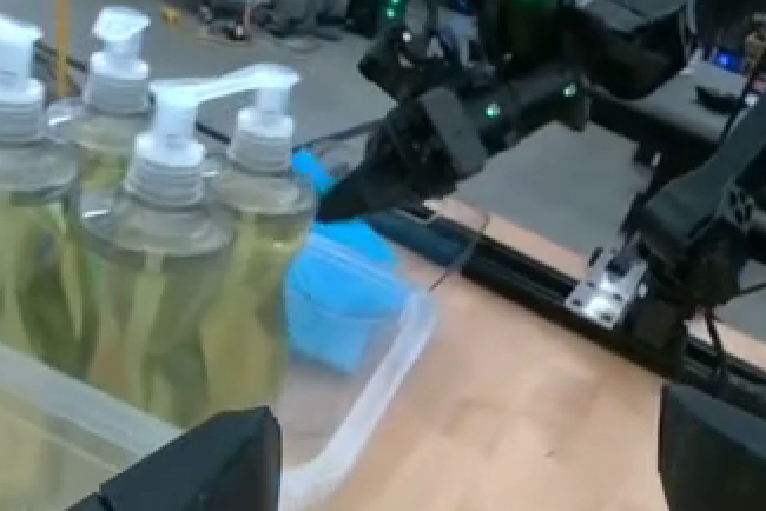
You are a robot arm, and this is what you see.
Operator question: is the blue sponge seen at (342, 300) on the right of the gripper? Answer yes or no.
no
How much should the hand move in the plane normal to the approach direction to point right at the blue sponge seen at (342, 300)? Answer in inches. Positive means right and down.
[-1.6, 4.0]
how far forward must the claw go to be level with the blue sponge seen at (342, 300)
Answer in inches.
12.2
